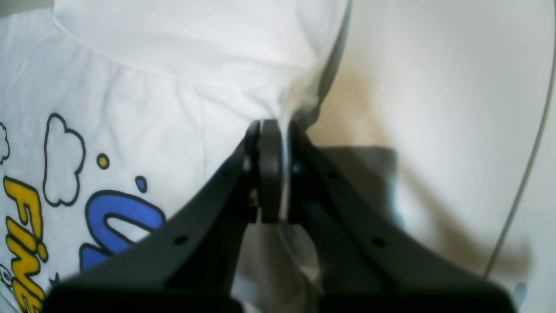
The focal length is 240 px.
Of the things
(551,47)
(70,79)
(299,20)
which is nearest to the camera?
(551,47)

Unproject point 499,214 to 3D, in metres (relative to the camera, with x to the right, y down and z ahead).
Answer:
(0.087, 0.023, 0.093)

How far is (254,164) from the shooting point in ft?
0.32

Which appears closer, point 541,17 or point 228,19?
point 541,17

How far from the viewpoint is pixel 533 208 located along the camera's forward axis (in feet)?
0.29

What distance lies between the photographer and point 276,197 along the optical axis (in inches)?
3.67

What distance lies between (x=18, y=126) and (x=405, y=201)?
305 millimetres

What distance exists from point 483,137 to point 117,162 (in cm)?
20.7

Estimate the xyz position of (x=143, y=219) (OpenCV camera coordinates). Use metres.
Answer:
(-0.092, 0.043, 0.162)

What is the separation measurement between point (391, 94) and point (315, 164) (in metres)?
0.05

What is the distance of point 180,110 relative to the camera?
0.14 metres

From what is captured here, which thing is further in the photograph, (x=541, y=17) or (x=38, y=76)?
(x=38, y=76)

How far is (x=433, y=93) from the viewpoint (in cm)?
9.8

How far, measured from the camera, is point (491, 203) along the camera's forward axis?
0.09 meters

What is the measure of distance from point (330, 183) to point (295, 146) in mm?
26

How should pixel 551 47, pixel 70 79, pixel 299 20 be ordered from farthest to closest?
1. pixel 70 79
2. pixel 299 20
3. pixel 551 47

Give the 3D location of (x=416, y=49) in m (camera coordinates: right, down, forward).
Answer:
(0.058, -0.045, 0.100)

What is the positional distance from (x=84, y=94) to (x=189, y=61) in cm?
9.4

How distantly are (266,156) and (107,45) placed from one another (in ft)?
0.51

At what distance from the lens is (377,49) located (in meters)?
0.10

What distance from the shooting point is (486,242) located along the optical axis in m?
0.10

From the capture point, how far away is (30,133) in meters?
0.20

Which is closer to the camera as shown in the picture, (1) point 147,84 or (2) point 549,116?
(2) point 549,116
